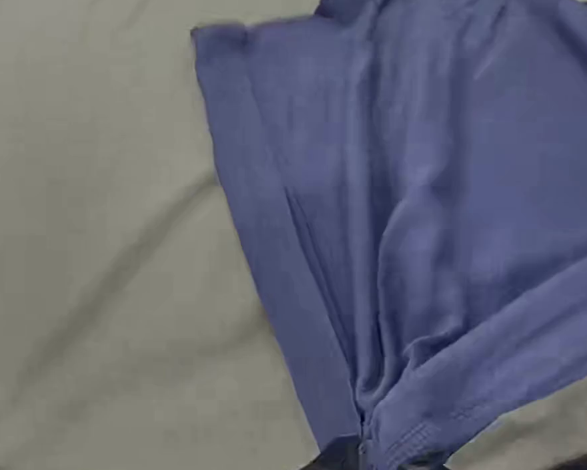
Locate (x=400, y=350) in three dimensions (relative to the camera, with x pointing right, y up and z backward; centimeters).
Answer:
(5.1, -5.6, -17.3)

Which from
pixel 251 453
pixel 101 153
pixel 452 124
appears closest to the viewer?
pixel 251 453

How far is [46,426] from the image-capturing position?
0.557ft

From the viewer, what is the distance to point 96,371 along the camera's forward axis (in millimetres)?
183

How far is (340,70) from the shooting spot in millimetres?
259

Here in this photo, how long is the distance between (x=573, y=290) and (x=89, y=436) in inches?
10.94

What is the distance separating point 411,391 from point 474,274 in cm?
7.3

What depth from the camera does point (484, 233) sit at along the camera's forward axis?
0.191m

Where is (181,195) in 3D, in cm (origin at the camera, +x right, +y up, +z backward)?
(-7.0, 2.5, -23.1)

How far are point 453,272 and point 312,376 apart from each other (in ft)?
0.297

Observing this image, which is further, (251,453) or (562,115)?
(562,115)

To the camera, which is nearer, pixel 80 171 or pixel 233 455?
pixel 233 455

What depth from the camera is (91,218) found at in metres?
0.233

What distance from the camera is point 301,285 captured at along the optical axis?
19.5cm

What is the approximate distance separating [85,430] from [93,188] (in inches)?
6.11

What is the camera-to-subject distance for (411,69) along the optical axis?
0.252 meters

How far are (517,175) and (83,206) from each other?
283mm

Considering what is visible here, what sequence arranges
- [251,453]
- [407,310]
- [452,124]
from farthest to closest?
[452,124]
[407,310]
[251,453]

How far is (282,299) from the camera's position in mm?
193

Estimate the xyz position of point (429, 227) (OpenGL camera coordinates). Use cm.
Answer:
(7.2, 0.5, -19.4)

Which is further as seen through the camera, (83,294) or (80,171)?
(80,171)

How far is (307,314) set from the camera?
18.7 centimetres

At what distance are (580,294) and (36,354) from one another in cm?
32.0
